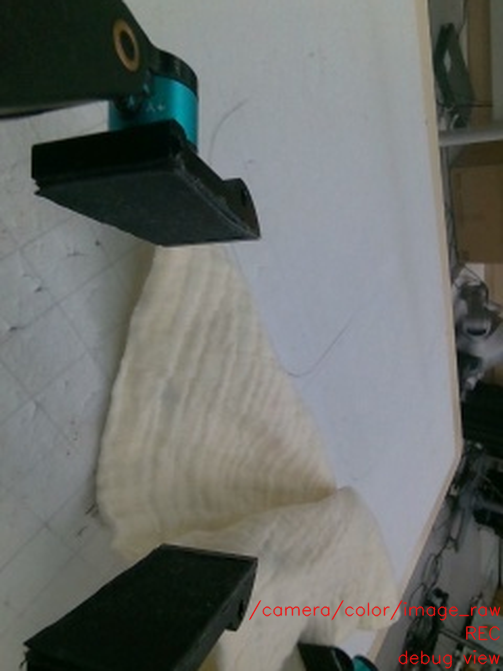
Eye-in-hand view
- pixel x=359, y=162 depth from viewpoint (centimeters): 27.5
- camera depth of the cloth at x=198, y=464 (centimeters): 19.1
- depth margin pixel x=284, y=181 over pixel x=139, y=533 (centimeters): 4.9
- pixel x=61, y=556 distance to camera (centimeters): 15.7
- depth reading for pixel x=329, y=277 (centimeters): 26.7
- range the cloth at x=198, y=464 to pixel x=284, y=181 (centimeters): 13.9
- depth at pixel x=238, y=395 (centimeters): 19.2
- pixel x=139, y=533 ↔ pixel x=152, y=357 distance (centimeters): 7.0
